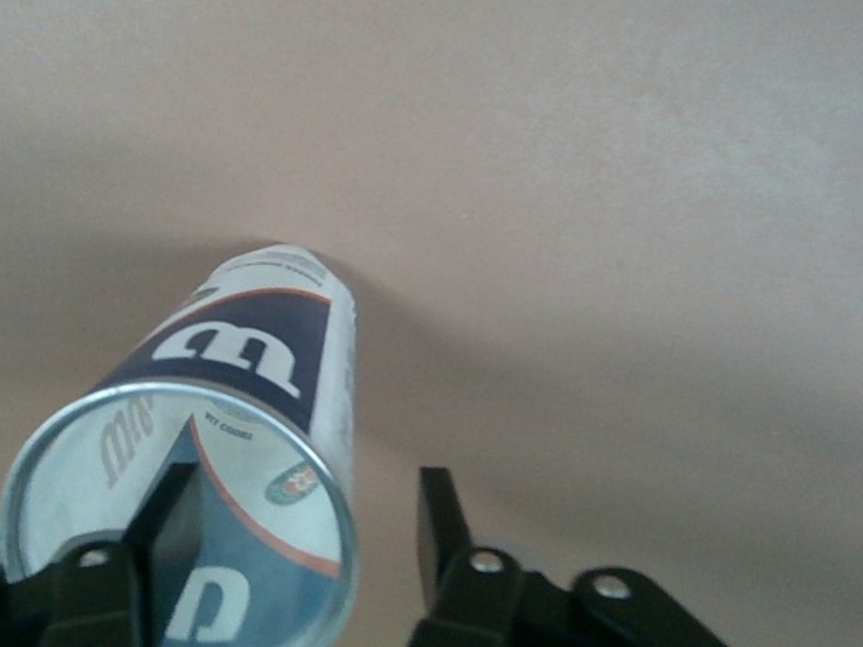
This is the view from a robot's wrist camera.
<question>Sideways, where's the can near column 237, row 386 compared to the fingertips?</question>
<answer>Left: 1.4 centimetres</answer>
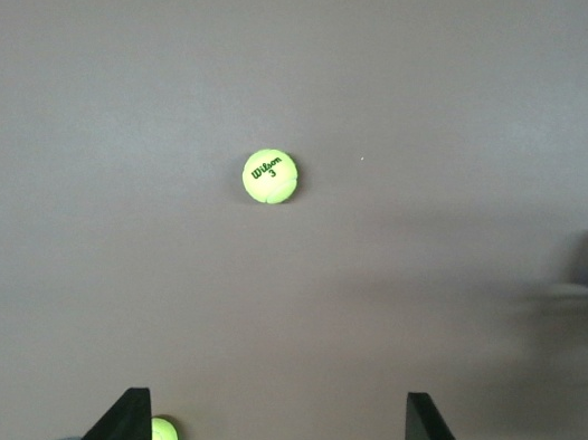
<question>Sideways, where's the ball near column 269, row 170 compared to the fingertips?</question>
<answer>Left: 3.5 centimetres</answer>
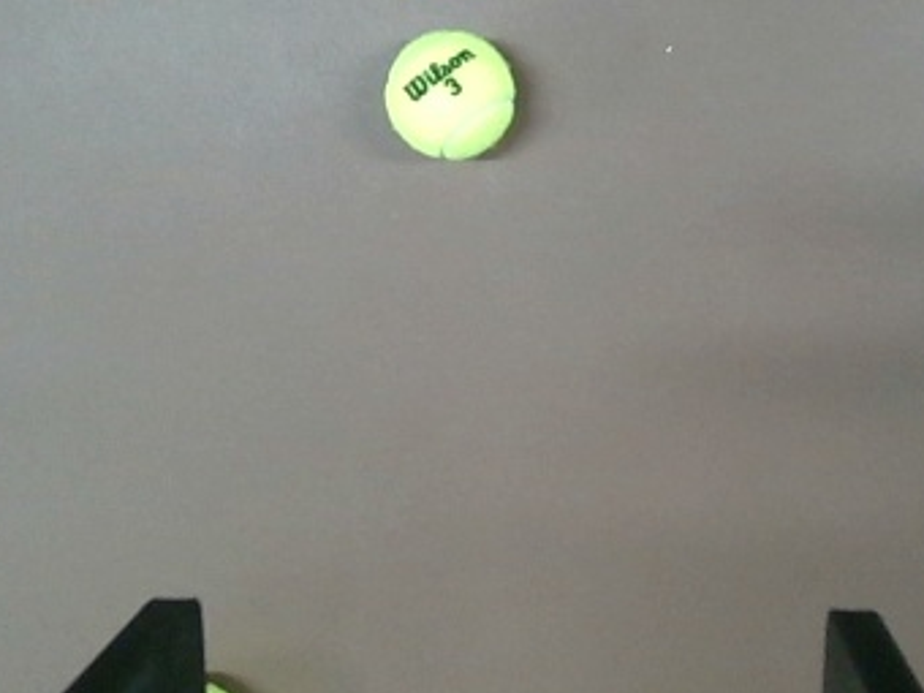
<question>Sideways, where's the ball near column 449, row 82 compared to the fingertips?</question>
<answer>Left: 5.8 centimetres</answer>
